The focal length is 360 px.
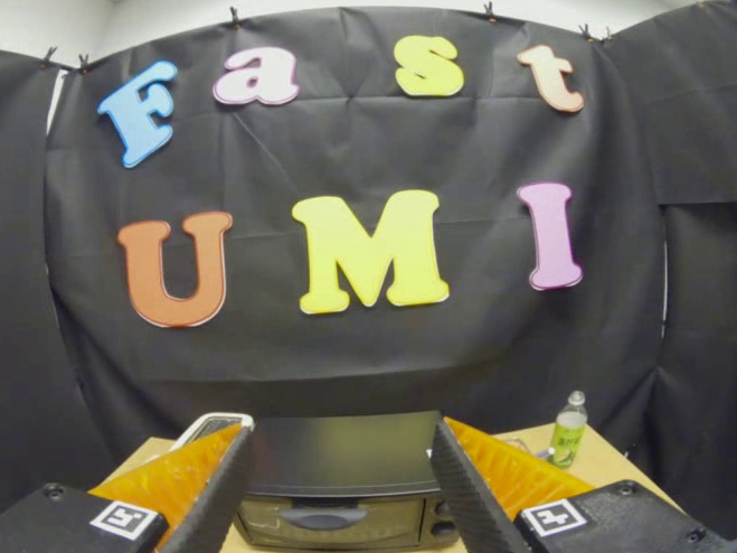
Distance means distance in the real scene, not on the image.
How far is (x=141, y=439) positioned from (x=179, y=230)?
72.0 cm

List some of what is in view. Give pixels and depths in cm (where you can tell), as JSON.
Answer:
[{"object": "horizontal handle", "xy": [324, 516], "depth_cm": 38.1}, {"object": "small clear bottle", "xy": [568, 430]}]

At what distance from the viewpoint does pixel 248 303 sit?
0.849 metres

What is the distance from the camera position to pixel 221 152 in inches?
33.87

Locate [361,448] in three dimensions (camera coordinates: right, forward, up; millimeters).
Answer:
(-6, 501, -305)

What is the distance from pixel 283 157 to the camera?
34.40 inches

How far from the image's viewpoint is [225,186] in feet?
2.826

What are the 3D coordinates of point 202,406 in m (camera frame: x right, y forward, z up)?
(-0.432, 0.818, -0.393)

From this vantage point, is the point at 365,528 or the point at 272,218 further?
the point at 272,218

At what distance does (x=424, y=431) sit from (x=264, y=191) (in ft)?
2.391

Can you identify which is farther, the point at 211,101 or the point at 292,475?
the point at 211,101

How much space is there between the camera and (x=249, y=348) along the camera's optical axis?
2.756 feet

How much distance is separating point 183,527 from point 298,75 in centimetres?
111.1

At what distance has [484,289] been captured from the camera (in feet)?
2.916

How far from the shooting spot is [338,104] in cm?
88.3

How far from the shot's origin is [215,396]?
0.823 meters

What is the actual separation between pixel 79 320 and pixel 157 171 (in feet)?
1.789
